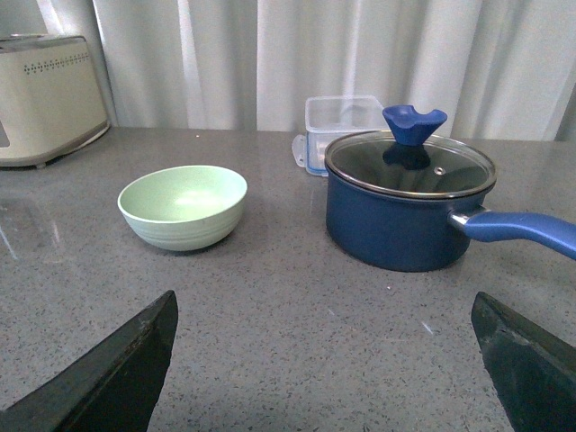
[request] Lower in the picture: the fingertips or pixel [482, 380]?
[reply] Pixel [482, 380] is lower in the picture.
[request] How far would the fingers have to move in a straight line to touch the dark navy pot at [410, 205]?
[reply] 22.5 centimeters.
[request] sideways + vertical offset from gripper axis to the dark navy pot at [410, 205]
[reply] You'd move 9.4 centimeters right and 7.0 centimeters down.
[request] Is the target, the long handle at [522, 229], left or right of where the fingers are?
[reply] Right, I think.
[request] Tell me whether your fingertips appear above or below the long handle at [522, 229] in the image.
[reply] The fingertips appear below the long handle at [522, 229] in the image.
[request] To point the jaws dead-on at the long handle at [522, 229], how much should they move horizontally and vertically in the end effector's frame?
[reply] Move the gripper 15.9 centimeters right and 6.3 centimeters down.
